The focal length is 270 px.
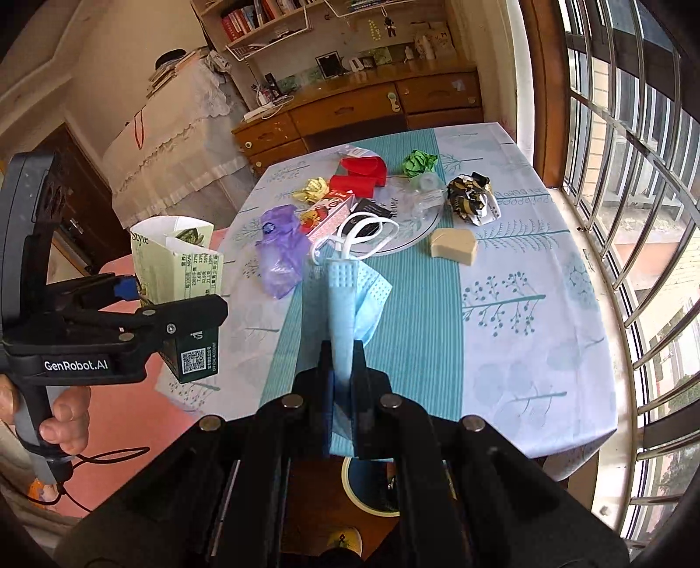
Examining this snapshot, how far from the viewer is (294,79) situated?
1.286 meters

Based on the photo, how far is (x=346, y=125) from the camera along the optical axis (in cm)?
107.0

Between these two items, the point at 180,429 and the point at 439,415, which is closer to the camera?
the point at 439,415

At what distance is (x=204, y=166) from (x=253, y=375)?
1349 mm

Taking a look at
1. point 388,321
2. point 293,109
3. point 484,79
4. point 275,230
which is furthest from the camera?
point 293,109

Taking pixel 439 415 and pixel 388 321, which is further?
pixel 388 321

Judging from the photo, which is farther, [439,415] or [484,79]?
[484,79]

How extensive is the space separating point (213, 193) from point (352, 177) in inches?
49.12

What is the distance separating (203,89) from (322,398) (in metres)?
1.628

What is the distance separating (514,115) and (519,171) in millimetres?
386

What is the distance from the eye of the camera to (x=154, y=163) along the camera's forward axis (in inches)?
53.01

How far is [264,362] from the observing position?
0.329 metres

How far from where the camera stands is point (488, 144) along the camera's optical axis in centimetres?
46.3

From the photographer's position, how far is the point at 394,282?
33.9 cm

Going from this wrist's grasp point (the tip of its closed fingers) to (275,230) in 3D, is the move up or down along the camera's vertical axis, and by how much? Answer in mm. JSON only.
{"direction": "up", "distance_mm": 102}

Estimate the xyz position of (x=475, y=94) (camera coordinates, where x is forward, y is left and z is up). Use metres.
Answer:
(0.801, -0.531, 0.730)

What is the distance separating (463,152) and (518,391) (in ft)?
1.487

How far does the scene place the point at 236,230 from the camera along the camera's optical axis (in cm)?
57.1

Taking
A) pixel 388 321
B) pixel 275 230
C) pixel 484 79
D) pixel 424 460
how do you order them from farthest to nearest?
pixel 484 79 > pixel 275 230 > pixel 388 321 > pixel 424 460

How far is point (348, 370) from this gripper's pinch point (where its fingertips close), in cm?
3.0

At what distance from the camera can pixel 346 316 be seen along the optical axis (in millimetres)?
98

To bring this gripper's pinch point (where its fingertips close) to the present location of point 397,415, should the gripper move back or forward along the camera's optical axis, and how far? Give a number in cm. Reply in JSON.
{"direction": "back", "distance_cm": 5.8}

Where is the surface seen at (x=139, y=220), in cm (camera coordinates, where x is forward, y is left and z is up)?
(166.9, 161.9, 44.1)

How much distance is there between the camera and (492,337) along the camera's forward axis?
25.1 cm

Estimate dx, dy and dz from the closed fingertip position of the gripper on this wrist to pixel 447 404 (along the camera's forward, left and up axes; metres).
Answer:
(0.098, -0.101, -0.088)

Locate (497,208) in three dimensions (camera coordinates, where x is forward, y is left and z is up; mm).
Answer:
(332, -221, 97)

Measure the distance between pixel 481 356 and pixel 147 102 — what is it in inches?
87.18
